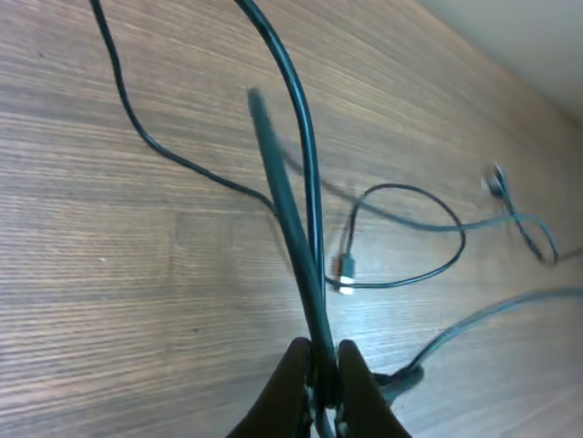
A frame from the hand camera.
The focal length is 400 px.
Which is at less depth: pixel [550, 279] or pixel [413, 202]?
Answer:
Pixel [413, 202]
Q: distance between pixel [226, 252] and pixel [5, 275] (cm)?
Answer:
11.3 centimetres
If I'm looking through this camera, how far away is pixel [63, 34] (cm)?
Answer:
22.2 centimetres
